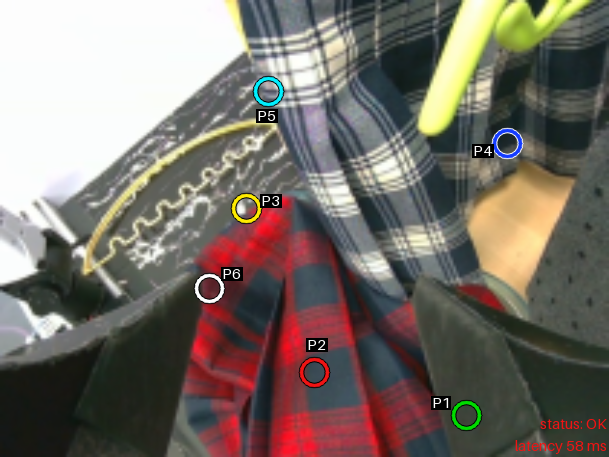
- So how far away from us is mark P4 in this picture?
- 41 cm
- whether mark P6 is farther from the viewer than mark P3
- no
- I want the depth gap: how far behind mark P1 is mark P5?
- 10 cm
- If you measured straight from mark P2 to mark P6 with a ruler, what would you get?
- 16 cm
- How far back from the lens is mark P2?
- 28 cm
